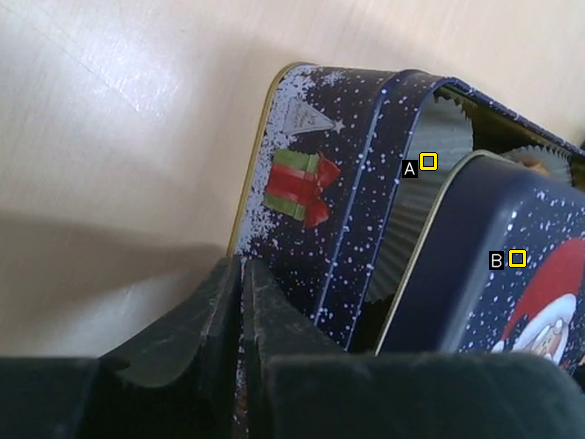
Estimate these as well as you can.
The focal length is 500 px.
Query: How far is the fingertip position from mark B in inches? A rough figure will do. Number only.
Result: 3
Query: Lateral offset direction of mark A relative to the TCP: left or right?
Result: right
